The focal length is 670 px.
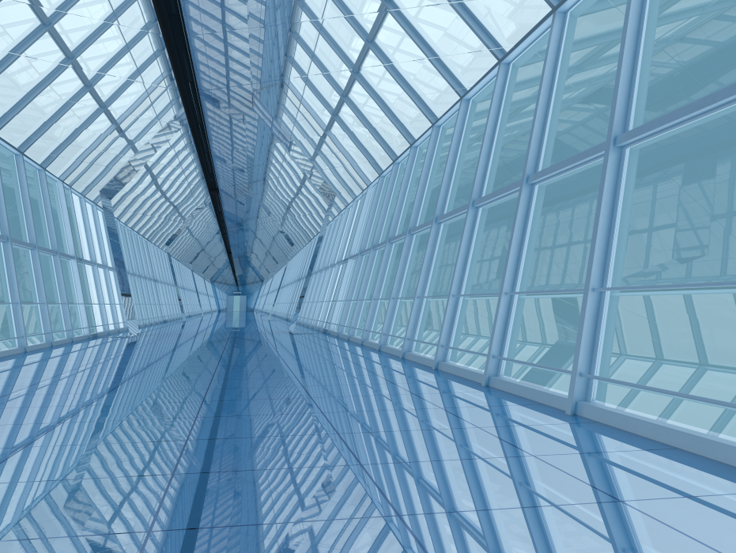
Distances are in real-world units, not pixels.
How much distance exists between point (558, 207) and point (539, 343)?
6.89 m

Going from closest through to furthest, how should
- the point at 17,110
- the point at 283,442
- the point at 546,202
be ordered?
1. the point at 283,442
2. the point at 17,110
3. the point at 546,202

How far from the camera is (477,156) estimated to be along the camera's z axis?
31049 millimetres

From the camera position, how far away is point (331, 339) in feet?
58.8

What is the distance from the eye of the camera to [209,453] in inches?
177

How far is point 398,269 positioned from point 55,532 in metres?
11.0

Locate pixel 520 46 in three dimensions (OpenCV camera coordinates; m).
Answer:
(2.27, -3.29, 9.40)

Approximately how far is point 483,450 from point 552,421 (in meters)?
1.22

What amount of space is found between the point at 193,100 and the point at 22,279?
23504 millimetres

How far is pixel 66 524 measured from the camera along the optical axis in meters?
3.15

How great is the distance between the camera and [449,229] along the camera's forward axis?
90.7 feet

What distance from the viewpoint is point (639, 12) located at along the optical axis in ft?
20.2

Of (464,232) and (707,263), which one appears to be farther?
(707,263)

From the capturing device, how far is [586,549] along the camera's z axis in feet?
9.17

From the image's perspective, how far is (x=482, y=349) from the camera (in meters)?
27.1

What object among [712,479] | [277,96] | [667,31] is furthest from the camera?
[667,31]

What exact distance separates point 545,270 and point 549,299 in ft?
4.07

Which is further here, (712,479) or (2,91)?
(2,91)

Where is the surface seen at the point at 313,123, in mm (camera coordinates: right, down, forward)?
(-977, -2651, 11768)

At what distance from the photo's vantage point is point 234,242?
31867 mm

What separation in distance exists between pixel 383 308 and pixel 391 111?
1563cm

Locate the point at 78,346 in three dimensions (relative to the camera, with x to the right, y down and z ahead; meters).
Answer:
(-6.49, 1.49, 16.06)

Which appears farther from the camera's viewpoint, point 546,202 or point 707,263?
point 707,263
